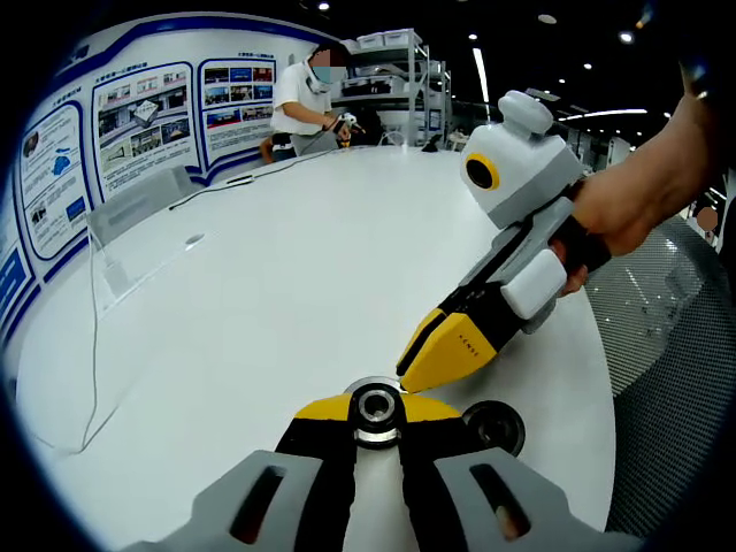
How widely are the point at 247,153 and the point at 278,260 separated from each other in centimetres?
240.0

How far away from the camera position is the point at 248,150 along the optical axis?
1.95 m

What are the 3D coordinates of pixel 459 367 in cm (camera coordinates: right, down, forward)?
(4.2, 4.2, 11.0)

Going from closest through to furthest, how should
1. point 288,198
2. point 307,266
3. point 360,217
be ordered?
point 307,266, point 360,217, point 288,198

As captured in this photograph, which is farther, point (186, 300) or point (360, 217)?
point (360, 217)

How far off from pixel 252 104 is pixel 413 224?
2524 millimetres

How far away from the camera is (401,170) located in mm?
690

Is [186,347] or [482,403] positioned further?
[186,347]

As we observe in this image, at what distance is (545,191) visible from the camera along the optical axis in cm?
10.5

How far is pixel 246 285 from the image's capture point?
0.24m

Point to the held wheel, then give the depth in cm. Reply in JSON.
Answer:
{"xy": [376, 405], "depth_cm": 12.5}

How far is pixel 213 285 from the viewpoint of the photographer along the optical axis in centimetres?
24.1

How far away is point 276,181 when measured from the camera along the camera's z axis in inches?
26.16

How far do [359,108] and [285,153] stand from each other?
1.58 meters

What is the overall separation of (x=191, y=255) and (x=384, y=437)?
374mm

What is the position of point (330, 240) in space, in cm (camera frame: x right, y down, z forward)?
(-5.7, -5.5, 31.3)

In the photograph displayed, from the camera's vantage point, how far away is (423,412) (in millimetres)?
86

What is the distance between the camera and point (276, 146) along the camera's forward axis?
1290 mm
